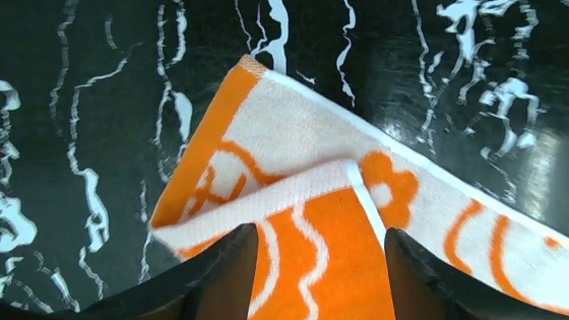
I need the approach-axis distance from the fingertips to the towel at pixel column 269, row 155. Measure in cm.
7.8 centimetres
Estimate the left/right move needed to align the gripper with the towel. Measure in cm.
left 3.1 centimetres
